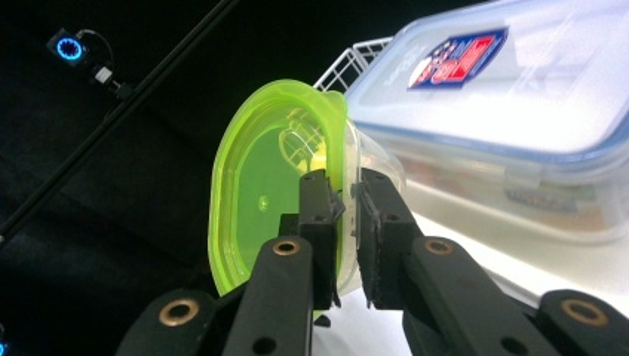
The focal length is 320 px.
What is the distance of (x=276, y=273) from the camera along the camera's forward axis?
0.212 ft

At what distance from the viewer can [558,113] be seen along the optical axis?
0.133 m

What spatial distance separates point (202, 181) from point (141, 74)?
0.429 meters

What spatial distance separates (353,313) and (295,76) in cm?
105.3

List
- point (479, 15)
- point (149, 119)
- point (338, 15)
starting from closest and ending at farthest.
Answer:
point (479, 15)
point (149, 119)
point (338, 15)

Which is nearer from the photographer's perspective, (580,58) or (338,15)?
(580,58)

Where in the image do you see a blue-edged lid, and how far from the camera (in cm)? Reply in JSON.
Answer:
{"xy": [511, 111], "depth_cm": 14.9}

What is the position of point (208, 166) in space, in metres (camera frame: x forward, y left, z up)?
(1.258, 0.412, 0.042)

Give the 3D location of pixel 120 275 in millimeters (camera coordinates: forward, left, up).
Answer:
(1135, 684, -346)

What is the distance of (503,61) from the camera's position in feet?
0.561

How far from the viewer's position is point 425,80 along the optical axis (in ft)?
0.679

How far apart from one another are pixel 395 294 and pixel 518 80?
0.442 feet

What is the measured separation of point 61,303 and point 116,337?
229 millimetres

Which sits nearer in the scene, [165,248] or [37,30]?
[37,30]

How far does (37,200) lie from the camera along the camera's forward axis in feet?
3.132

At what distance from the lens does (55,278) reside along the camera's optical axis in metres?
1.045

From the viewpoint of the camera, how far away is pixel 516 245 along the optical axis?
6.86 inches

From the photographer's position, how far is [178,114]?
1.150 metres
